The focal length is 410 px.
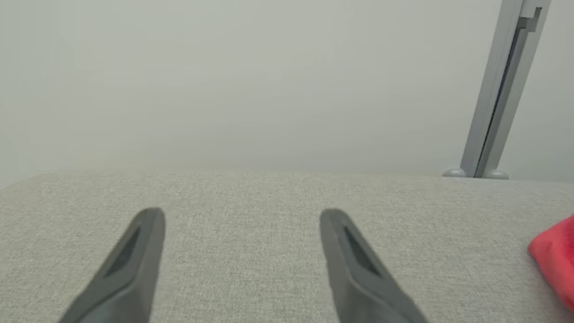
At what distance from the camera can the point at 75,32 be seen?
0.69 m

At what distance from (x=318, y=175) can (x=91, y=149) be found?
0.55 meters

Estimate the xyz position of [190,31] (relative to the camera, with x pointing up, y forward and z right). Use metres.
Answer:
(0.213, 0.678, -0.160)

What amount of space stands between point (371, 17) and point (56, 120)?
23.82 inches

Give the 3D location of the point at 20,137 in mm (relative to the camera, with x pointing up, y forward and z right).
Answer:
(51, 793, -545)

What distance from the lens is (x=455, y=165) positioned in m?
0.74

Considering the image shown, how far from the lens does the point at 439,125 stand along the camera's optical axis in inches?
28.21

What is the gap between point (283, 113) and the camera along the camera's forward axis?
0.73 m

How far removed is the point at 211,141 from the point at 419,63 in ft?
1.25

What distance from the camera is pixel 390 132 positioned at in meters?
0.73

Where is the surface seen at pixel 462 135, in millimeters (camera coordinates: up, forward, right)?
(42, 722, 297)

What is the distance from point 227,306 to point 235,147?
0.53 metres

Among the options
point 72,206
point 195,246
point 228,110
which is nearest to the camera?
point 195,246

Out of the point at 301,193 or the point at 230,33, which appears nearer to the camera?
the point at 301,193

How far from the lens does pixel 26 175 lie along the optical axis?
0.83 meters

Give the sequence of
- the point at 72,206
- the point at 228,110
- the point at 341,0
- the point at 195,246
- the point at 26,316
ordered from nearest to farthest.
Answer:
1. the point at 26,316
2. the point at 195,246
3. the point at 72,206
4. the point at 341,0
5. the point at 228,110

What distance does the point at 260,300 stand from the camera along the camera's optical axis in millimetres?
257

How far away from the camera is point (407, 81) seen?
689mm

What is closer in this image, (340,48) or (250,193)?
(250,193)

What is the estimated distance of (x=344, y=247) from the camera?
8.8cm

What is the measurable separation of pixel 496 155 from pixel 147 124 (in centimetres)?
62.9

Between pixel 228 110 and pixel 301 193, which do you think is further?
pixel 228 110
